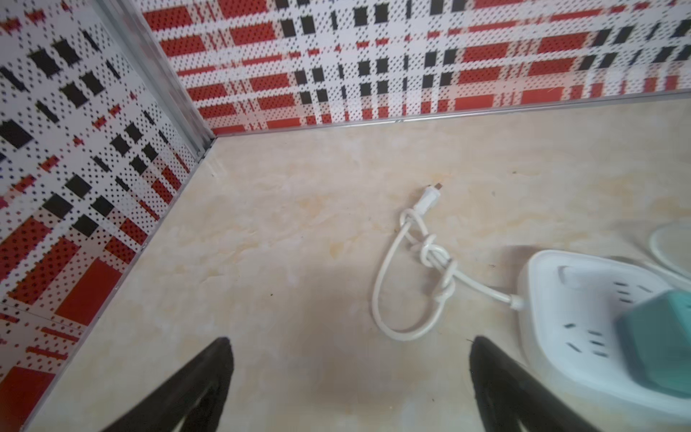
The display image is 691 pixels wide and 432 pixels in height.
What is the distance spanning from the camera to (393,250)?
0.26m

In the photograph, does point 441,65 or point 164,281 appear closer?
point 164,281

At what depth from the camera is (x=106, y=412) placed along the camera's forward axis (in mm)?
201

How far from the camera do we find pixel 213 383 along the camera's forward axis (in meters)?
0.08

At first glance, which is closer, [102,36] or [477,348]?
[477,348]

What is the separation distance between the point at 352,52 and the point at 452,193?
10.61 inches

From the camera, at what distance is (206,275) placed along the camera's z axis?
0.27 m

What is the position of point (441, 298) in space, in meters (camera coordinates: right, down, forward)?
(0.078, 0.068, 0.210)

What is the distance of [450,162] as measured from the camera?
33.6 cm

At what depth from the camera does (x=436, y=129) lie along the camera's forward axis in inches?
15.33

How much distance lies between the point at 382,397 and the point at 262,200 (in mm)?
256

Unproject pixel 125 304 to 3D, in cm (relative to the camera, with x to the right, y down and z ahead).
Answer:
(-24.3, 9.2, 26.1)

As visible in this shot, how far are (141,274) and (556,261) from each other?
0.42 m

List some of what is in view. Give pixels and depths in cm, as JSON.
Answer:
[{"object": "white square socket block", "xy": [583, 299], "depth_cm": 18.3}]

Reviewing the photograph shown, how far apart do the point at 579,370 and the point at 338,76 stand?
446mm

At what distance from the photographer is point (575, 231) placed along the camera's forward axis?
24.6cm

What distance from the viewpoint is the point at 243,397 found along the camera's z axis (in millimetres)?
195

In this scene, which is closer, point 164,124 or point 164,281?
point 164,281
